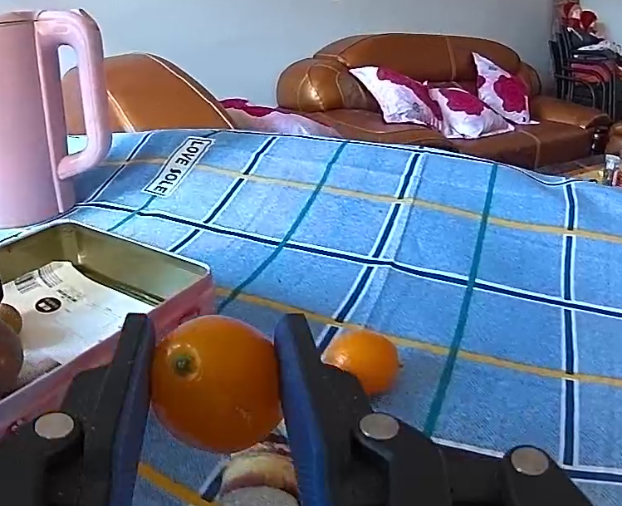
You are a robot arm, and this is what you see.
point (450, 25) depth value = 3177 mm
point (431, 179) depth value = 456 mm
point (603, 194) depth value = 411 mm
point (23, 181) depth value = 434 mm
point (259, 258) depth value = 401 mm
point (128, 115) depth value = 1170 mm
